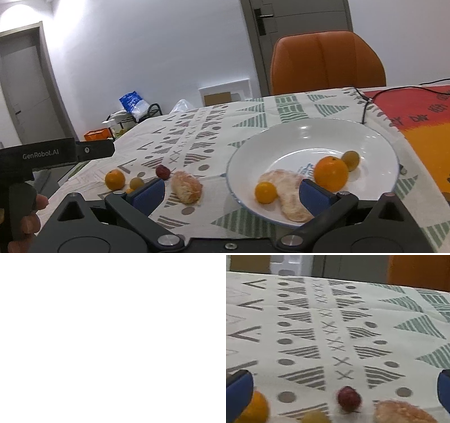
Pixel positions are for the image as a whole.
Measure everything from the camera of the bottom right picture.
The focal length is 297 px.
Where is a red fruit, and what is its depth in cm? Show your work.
Pixel: (349, 398)
Edges: (337, 403), (361, 395)
Apparent size = √((361 - 337)² + (403 - 395)²) = 25 px
Physical size ≈ 2.3 cm
Distance from the camera = focal length · physical size / apparent size = 297 · 2.3 / 25 = 27.3 cm
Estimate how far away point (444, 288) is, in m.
0.876
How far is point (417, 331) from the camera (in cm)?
42.8
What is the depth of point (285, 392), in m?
0.279
